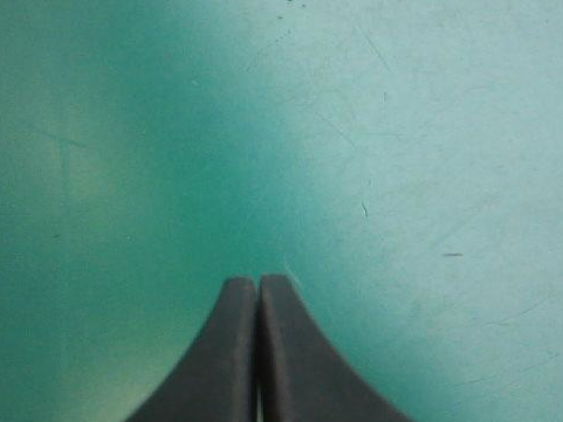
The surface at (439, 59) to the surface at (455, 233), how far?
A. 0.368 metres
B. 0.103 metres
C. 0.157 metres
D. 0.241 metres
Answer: B.
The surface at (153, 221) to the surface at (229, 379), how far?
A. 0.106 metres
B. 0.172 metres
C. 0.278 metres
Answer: C.
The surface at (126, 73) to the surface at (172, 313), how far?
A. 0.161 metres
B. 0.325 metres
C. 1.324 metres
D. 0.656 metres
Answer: A.
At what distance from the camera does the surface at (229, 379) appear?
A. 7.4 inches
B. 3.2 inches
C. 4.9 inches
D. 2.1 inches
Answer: B.
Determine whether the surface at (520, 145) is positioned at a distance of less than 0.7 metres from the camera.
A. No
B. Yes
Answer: B.
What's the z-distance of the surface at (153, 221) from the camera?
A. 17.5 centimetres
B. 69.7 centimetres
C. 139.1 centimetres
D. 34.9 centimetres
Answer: D.
